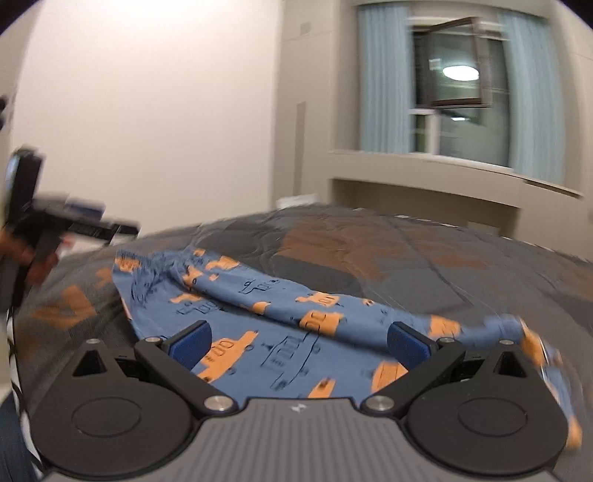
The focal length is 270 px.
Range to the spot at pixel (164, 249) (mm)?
Somewhere near 591 mm.
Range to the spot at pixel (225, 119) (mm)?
Somewhere near 1740 mm.
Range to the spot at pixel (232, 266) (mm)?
Somewhere near 500 mm.
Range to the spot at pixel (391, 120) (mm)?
Somewhere near 1991 mm.
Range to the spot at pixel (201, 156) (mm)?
Somewhere near 1681 mm.
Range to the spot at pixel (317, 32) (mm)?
Somewhere near 1647 mm.
